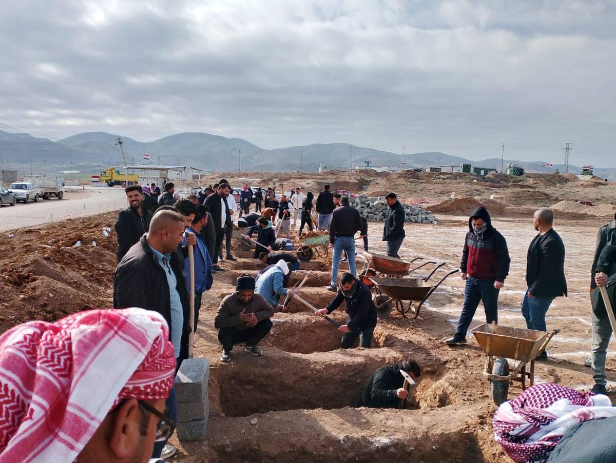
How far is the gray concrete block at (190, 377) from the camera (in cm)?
375.0
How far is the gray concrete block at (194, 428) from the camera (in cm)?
382.8
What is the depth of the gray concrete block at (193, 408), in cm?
378.1
